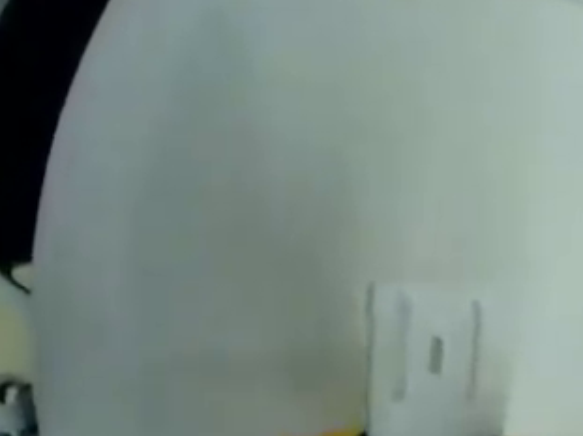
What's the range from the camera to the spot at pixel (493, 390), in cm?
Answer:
9.7 centimetres
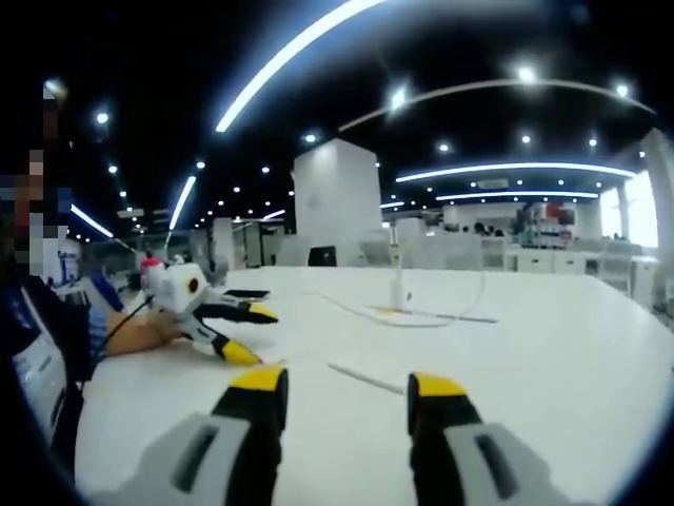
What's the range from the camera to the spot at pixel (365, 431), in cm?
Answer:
13.8 centimetres
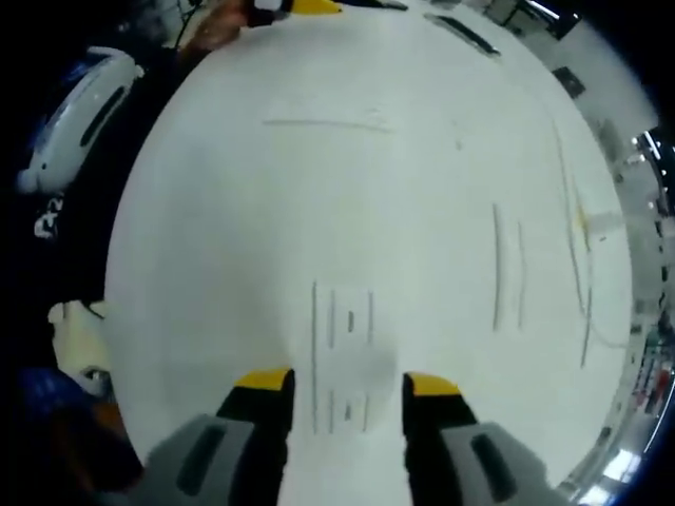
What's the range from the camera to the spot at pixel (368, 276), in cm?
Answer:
13.2 centimetres
